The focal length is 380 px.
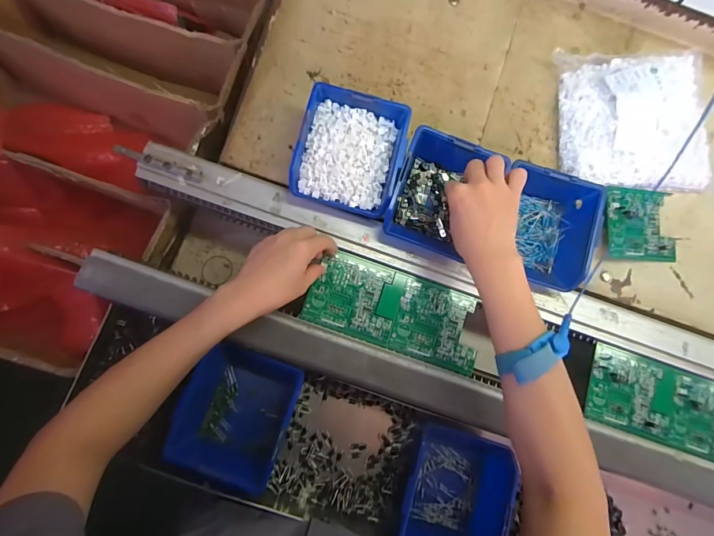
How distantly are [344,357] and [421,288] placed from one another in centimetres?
12.9

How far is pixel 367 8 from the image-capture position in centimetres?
51.7

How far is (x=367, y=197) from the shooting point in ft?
1.49

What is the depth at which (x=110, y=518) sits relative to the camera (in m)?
0.49

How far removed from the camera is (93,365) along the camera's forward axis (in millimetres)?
438

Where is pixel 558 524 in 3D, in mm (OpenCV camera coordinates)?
(159, 203, 301)

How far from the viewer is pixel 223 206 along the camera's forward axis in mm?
469

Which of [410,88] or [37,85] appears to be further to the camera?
[37,85]

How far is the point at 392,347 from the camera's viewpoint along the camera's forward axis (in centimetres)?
46.0

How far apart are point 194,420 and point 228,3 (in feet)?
2.14

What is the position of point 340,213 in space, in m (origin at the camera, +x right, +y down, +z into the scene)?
(-0.021, -0.068, 0.480)

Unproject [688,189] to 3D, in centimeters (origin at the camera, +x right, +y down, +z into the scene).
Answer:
(44.3, -10.5, 50.9)

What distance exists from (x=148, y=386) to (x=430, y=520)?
367 mm

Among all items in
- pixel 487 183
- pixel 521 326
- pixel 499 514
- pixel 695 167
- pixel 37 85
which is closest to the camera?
pixel 521 326

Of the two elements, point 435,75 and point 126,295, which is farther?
point 435,75

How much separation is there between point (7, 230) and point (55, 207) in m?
0.10

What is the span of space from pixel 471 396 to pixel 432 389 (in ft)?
0.14

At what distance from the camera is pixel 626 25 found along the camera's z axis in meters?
0.55

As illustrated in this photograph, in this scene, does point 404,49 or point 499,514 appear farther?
point 404,49

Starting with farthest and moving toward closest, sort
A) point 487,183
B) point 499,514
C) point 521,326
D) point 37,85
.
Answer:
point 37,85, point 499,514, point 487,183, point 521,326

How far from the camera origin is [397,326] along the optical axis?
1.526ft

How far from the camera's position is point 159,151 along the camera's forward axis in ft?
1.50

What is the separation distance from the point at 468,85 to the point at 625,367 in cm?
42.0
